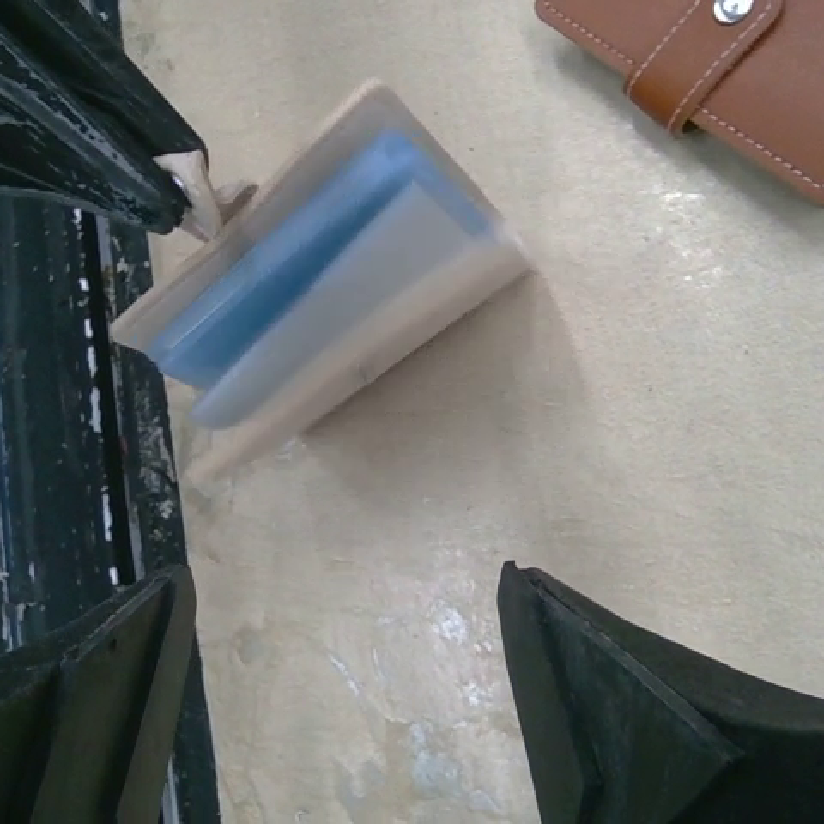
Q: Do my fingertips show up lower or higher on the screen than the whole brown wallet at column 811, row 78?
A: Lower.
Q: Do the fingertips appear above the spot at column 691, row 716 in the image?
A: Yes.
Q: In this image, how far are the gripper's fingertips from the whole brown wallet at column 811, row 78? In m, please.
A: 0.16 m.
